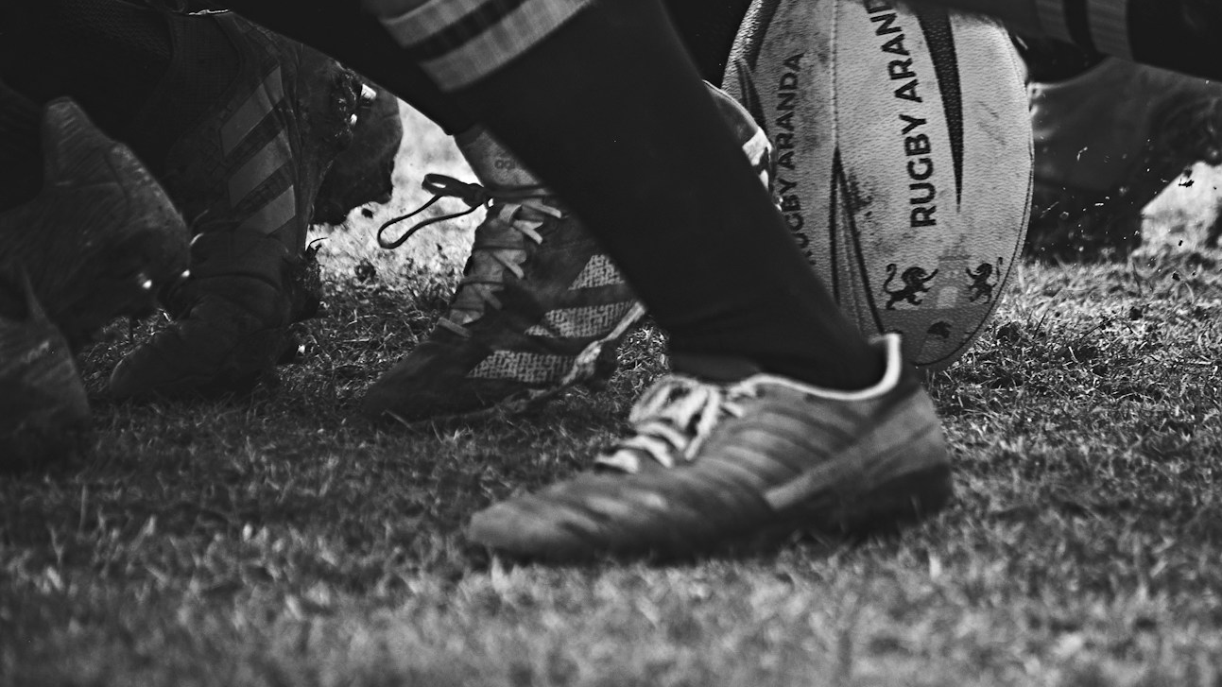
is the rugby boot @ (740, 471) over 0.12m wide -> No.
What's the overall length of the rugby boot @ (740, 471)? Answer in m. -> 0.26
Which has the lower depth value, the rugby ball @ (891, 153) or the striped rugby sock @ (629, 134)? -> striped rugby sock
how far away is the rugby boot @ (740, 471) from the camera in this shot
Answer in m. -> 1.24
